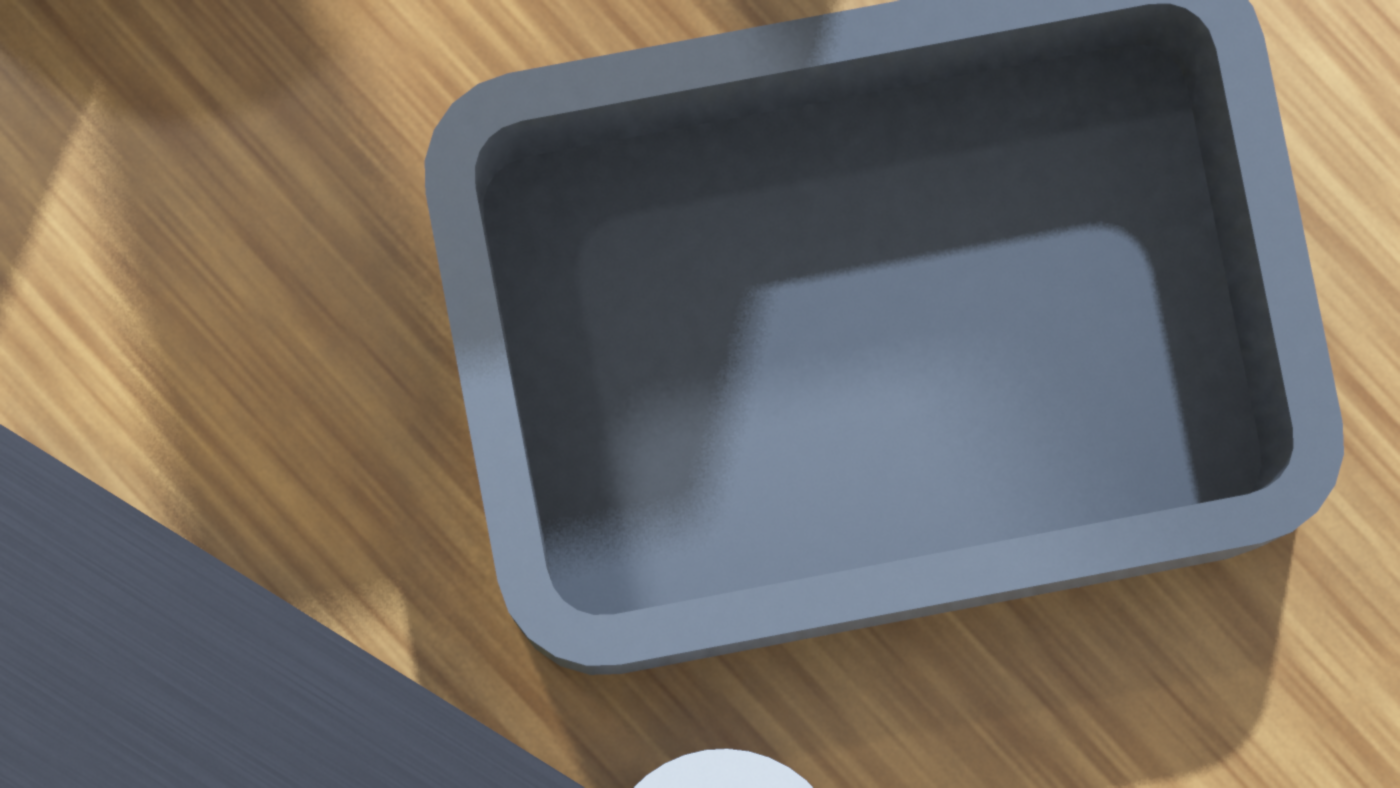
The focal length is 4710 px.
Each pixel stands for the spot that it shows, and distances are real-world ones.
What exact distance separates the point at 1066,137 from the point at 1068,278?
2.1 cm

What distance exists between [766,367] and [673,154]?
0.034 metres

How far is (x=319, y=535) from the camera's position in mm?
691

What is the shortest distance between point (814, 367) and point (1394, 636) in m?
0.094

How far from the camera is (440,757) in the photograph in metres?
0.405

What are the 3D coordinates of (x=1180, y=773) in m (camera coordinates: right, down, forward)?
(0.070, 0.056, 0.690)

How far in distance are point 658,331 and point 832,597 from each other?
5.9 centimetres

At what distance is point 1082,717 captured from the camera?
69.0 centimetres

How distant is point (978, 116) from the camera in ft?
2.281

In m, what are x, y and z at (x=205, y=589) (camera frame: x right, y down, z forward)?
(-0.043, 0.017, 0.406)

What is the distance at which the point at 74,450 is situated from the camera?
69.2cm

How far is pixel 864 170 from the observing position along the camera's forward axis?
69.4 cm

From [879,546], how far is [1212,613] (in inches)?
1.97

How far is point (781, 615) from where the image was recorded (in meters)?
0.653

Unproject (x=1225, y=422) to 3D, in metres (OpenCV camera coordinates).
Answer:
(0.077, 0.004, 0.691)

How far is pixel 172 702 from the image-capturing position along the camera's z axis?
405 millimetres

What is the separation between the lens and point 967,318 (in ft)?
2.272

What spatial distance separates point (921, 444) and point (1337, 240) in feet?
0.227
